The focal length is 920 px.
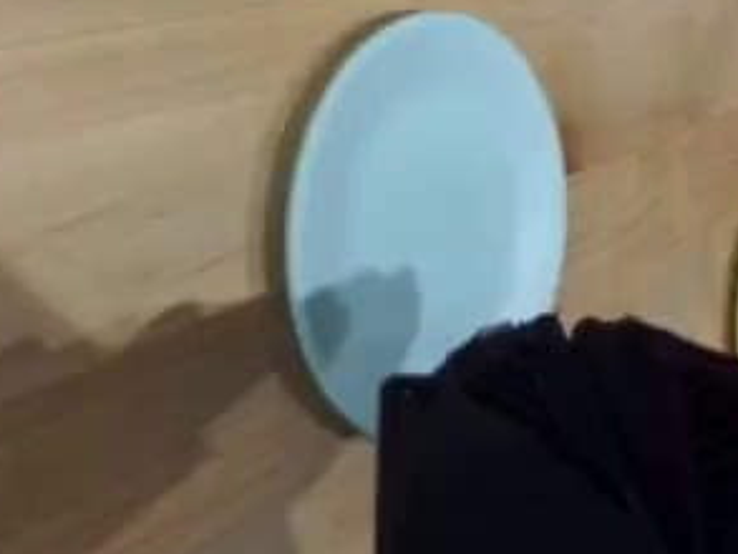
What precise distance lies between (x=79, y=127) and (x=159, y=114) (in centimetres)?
1.8

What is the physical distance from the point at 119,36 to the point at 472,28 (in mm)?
101

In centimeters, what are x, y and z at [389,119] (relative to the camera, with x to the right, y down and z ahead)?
(0.5, -3.9, 22.6)

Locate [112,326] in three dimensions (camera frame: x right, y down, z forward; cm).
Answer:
(-5.1, 1.0, 18.1)

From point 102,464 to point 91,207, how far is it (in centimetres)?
5.1

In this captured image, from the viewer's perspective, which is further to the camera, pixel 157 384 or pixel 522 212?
pixel 522 212

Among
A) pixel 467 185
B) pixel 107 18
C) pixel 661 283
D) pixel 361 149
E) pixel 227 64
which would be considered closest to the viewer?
pixel 107 18

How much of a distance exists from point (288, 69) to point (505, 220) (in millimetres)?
89

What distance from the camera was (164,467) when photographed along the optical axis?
19.5cm

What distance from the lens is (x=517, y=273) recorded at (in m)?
0.276

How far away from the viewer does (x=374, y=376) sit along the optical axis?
0.762 ft

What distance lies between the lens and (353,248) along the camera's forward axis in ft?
0.731

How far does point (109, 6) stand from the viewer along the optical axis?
0.570 ft

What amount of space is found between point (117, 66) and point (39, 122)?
20mm

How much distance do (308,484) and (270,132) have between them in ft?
0.285

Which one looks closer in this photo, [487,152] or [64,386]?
[64,386]

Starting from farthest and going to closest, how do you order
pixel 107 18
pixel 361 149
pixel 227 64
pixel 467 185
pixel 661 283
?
pixel 661 283
pixel 467 185
pixel 361 149
pixel 227 64
pixel 107 18

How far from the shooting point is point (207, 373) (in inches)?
7.89

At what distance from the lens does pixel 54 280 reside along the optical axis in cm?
17.1

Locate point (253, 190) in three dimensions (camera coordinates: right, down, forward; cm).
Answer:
(-2.6, -1.9, 20.4)

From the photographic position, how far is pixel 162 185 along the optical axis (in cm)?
18.7

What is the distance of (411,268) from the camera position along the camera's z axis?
0.790 ft
